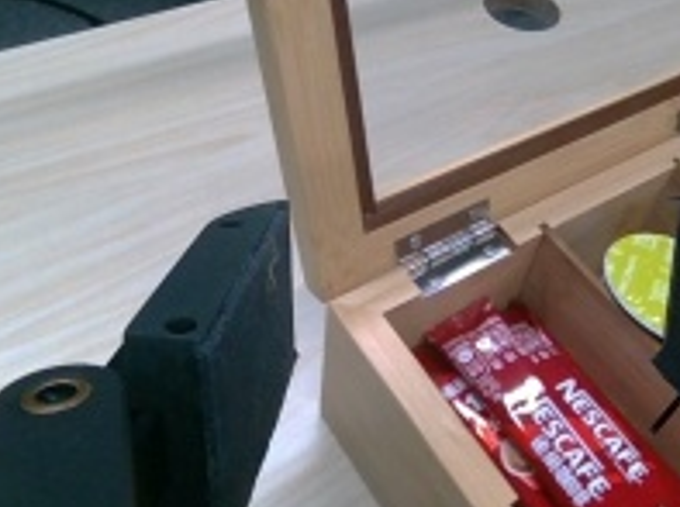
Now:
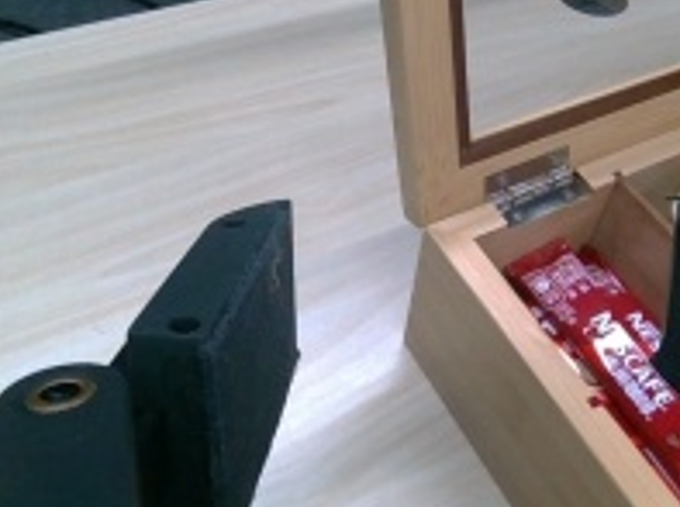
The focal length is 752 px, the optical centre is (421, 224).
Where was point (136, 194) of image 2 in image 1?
[19, 256]
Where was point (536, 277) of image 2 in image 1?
[458, 346]
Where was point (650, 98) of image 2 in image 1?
[577, 139]
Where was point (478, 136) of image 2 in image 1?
[383, 196]
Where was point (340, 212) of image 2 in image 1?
hidden
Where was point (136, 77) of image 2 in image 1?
[23, 118]
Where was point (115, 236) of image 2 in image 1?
out of view
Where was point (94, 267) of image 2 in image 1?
out of view
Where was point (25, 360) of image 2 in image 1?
out of view
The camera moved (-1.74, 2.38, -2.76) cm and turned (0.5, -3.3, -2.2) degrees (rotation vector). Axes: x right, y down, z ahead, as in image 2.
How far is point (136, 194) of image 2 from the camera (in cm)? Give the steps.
In image 1: (19, 256)
Lens distortion: small
Without the rotation = (19, 256) rotated by (-0.5, 3.3, 2.2) degrees = (72, 247)
Disparity in x = 72 - 136 = -64 px
Pixels from centre = 72 - 421 = -349 px
Depth = (focal length * move right - pixels from centre * move ahead) / disparity = (752 * (-1.74) - (-349) * (-2.76)) / (-64) = (-1308.48 - 963.24) / (-64) = -2271.72 / (-64) = 35.5 cm
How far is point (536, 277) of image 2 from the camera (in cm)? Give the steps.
In image 1: (458, 346)
Lens distortion: small
Without the rotation = (458, 346) rotated by (-0.5, 3.3, 2.2) degrees = (497, 355)
Disparity in y = 355 - 277 = 78 px
Pixels from centre = 355 - 224 = 131 px
Depth = (focal length * move down - pixels from centre * move ahead) / disparity = (752 * 2.38 - 131 * (-2.76)) / 78 = (1789.76 - (-361.56)) / 78 = 2151.32 / 78 = 27.6 cm
